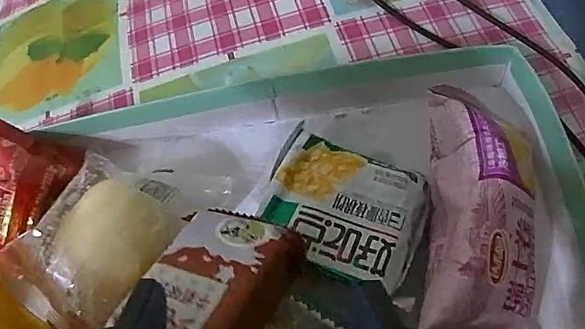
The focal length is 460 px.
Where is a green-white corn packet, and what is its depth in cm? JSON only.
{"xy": [351, 208], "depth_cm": 17.6}
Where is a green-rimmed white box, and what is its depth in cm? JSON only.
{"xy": [557, 133], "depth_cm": 17.1}
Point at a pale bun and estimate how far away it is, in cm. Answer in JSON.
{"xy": [109, 233], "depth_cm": 18.5}
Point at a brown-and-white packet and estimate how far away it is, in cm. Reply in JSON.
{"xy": [223, 291], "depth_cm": 14.2}
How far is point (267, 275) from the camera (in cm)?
14.8
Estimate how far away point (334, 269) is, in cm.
16.7
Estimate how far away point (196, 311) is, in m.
0.138
